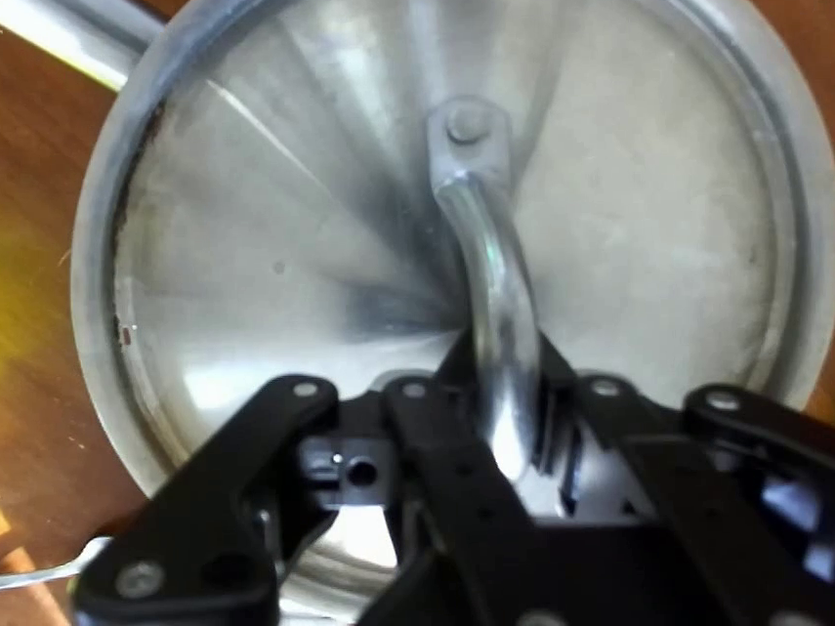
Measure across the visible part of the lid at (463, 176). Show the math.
Physical span: about 17.5 cm
Opposite edges: (78, 227), (823, 129)
Span in the image = sqrt((823 - 78)^2 + (227 - 129)^2) = 751 px
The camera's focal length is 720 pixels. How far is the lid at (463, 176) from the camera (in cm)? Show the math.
Distance = focal length * physical span / span in the image = 720 * 17.5 / 751 = 16.8 cm
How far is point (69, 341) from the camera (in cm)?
30.2
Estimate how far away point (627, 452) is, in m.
0.10
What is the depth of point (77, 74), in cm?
26.3
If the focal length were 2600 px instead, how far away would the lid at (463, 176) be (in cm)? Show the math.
Distance = focal length * physical span / span in the image = 2600 * 17.5 / 751 = 60.6 cm
